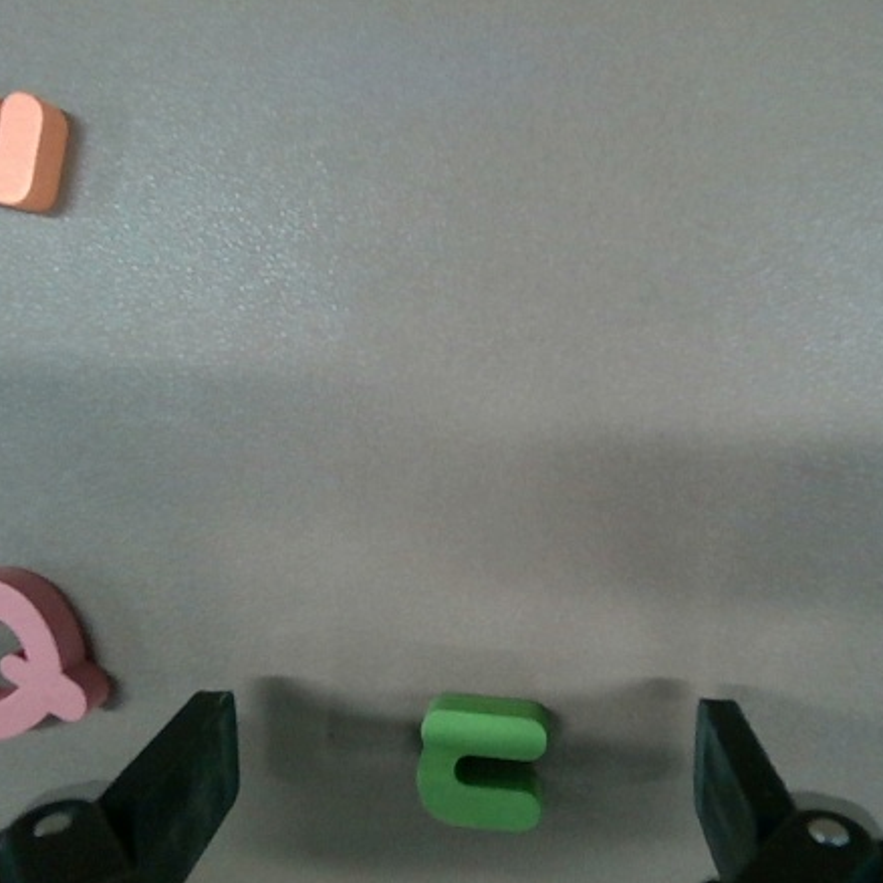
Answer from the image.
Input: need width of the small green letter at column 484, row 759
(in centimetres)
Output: 2.4 cm
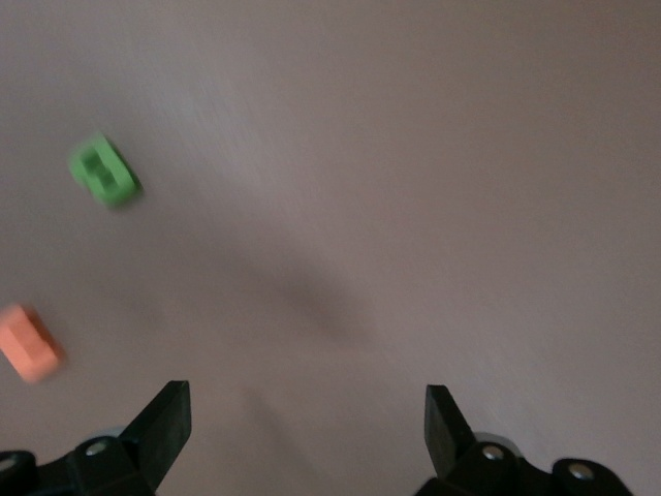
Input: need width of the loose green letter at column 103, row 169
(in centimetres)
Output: 2.5 cm
